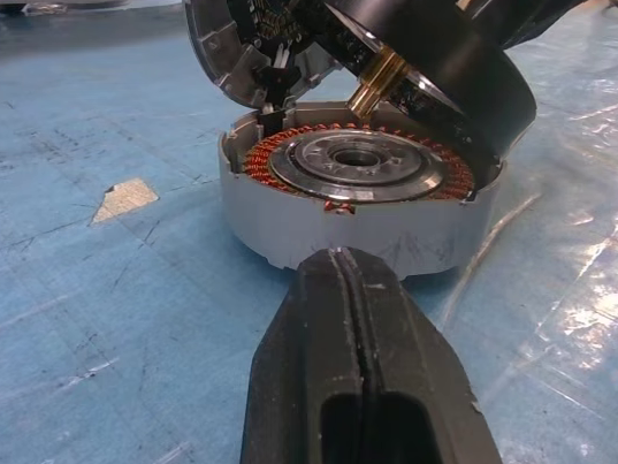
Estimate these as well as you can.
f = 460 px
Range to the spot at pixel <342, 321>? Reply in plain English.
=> Looking through the camera, the spot at pixel <342, 321> is about 0.070 metres away.
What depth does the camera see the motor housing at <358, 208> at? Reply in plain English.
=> From the viewpoint of this photo, the motor housing at <358, 208> is 0.123 metres away.
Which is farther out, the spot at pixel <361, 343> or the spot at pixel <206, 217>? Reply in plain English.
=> Of the spot at pixel <361, 343> and the spot at pixel <206, 217>, the one sitting further away is the spot at pixel <206, 217>.
